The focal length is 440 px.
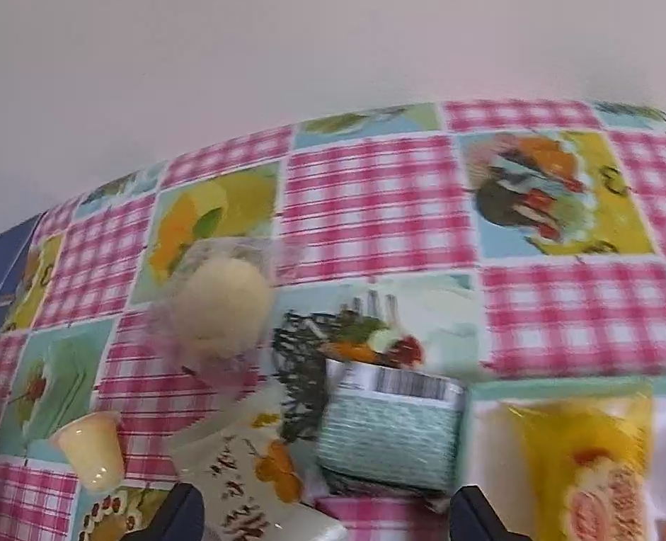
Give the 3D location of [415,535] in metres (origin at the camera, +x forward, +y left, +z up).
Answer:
(0.159, -0.037, -0.111)

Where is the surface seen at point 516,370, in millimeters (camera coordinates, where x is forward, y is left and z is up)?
(197, -90, -45)

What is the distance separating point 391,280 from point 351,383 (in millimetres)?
82

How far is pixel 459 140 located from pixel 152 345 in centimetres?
25.8

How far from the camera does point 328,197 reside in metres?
0.30

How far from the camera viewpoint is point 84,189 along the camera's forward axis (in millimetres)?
439

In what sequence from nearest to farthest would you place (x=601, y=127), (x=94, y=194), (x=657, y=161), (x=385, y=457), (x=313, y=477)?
(x=385, y=457) < (x=313, y=477) < (x=657, y=161) < (x=601, y=127) < (x=94, y=194)

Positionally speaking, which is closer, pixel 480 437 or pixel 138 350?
pixel 480 437

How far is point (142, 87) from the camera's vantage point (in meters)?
0.35

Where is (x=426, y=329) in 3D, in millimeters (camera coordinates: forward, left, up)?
(224, -49, -30)

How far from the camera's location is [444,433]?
161 mm

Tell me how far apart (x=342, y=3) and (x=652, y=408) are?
1.051 ft

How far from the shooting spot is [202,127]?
379 millimetres

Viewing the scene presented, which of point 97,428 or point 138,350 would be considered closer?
point 97,428

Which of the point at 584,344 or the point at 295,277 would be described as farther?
the point at 295,277

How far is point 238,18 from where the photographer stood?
303mm

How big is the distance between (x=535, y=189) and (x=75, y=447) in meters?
0.32

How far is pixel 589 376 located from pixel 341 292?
144 mm

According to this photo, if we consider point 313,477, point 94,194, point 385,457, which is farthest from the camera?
point 94,194

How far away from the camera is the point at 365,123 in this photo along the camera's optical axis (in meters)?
0.34

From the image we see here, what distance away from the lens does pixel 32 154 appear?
1.326 feet

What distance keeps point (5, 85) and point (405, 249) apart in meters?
0.44

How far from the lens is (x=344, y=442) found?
0.17m
